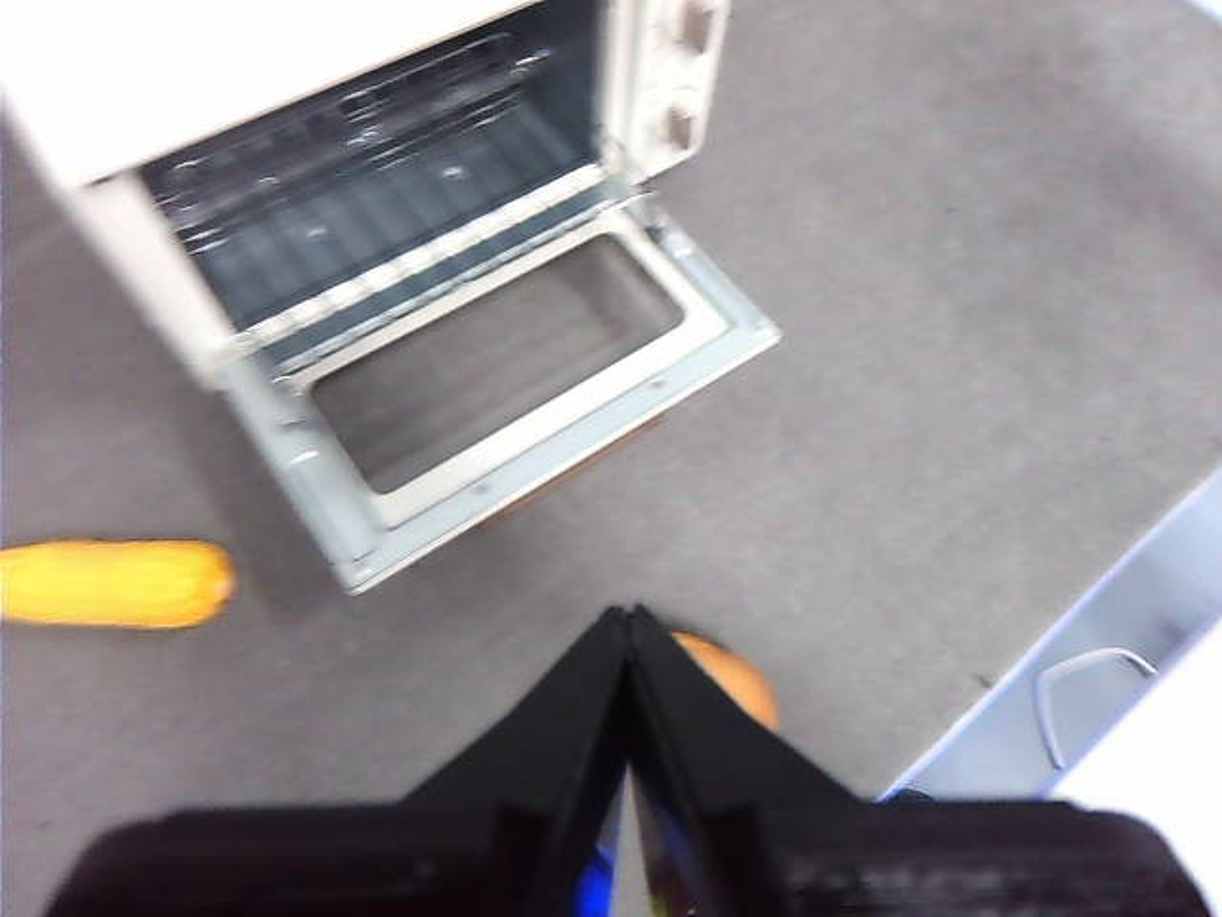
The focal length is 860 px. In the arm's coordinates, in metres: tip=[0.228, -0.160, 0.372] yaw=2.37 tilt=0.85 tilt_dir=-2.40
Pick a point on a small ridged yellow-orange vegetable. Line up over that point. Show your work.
Small ridged yellow-orange vegetable: at (96, 583)
Going straight down, the gripper lands at: (586, 857)
Error right in the picture ≈ -0.255 m
Error up in the picture ≈ 0.126 m
Picture right, in the arm's axes = (cos(yaw), sin(yaw)) = (cos(2.37), sin(2.37)) = (-0.717, 0.697)
Picture up, in the arm's axes = (-sin(yaw), cos(yaw)) = (-0.697, -0.717)
Move = error right · picture right + error up · picture up = -0.255 · (-0.717, 0.697) + 0.126 · (-0.697, -0.717) = (0.095, -0.268) m
Goal = tip + move = (0.228, -0.160) + (0.095, -0.268) = (0.323, -0.428) m
Distance to move = √(0.095² + (-0.268)²) = 0.284 m
Lined up before moving (within 0.02 m)? 0.284 ≥ 0.02, so no
